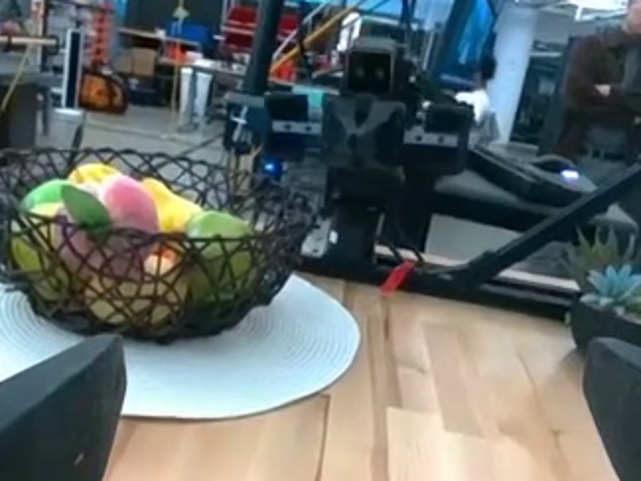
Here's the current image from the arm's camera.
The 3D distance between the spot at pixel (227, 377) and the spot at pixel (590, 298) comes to 30.1 cm.
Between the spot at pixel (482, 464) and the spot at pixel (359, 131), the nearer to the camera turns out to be the spot at pixel (482, 464).
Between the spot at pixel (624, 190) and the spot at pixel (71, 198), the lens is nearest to the spot at pixel (71, 198).
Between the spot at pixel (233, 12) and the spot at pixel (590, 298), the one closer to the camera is the spot at pixel (590, 298).
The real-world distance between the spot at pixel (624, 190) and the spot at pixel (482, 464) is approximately 42.1 cm.
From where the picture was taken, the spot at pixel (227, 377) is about 39.1 cm away.
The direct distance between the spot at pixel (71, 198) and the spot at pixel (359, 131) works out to 25.2 cm.
